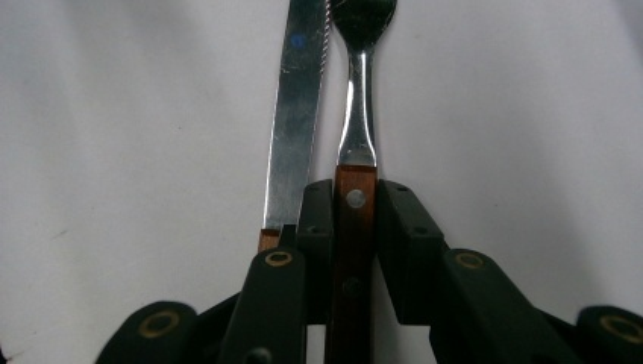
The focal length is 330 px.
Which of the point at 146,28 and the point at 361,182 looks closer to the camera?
the point at 361,182

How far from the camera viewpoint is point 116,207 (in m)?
0.111

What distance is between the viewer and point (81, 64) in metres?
0.114

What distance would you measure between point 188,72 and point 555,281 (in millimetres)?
141

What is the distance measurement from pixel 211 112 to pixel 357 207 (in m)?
0.061

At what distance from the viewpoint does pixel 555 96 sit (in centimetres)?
11.0

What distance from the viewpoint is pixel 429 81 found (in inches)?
4.37

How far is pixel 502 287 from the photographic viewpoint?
5.8 cm

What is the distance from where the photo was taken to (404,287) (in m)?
0.071

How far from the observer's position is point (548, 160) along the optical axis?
0.108 metres

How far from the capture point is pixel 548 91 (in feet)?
0.360

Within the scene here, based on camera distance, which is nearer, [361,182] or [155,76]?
[361,182]

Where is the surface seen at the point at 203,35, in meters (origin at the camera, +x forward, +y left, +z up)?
(0.114, 0.041, 0.051)

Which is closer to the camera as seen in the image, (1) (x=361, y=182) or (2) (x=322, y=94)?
(1) (x=361, y=182)

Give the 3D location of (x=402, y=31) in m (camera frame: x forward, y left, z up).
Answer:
(0.112, -0.028, 0.052)

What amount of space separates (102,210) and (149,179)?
19 mm

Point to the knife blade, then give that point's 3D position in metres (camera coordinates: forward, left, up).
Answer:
(297, 114), at (0.110, 0.008, 0.023)

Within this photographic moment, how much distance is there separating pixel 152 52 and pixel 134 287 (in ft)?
0.264
